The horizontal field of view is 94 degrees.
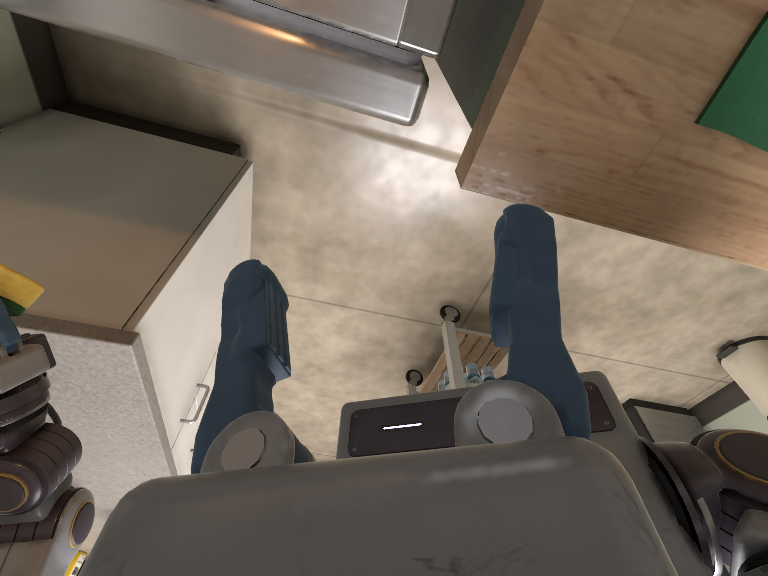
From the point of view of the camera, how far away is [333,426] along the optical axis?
2456 mm

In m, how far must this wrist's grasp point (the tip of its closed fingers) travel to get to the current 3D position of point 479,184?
0.24

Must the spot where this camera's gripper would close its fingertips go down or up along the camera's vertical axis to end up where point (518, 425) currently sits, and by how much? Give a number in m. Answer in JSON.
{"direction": "down", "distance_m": 0.033}

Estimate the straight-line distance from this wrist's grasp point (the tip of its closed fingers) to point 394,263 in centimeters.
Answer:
141.0

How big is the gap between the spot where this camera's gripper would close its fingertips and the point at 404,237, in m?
1.34

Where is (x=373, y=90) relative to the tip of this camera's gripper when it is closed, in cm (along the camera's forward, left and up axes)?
(21.1, 0.9, 17.3)

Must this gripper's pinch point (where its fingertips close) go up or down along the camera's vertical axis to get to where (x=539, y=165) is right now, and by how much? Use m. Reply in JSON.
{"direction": "up", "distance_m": 0.097}

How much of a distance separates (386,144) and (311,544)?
126.5 centimetres

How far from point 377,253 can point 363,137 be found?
1.544 feet

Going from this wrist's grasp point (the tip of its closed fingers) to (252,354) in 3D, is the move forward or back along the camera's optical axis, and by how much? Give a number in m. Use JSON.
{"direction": "back", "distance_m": 0.029}

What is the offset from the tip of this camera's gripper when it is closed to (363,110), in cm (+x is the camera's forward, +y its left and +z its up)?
(22.4, 1.9, 16.1)

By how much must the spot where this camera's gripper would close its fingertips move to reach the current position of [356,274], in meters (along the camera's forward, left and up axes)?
(1.448, 0.120, 0.049)

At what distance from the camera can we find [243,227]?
1.20m

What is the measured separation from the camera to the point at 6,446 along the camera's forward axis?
1.011 ft

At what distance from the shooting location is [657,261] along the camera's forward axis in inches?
59.32

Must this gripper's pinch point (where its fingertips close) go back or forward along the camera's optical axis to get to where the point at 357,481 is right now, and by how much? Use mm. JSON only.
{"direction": "back", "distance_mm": 76}

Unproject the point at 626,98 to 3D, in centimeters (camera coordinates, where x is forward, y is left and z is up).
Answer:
(27.8, -18.7, 14.6)

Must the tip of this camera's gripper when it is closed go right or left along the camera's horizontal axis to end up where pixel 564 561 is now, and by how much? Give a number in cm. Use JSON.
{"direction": "right", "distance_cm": 1.8}

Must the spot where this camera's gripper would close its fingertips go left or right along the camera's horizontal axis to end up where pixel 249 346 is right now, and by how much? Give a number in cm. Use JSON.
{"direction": "left", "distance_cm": 3.5}

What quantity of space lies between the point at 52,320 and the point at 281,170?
0.85 meters
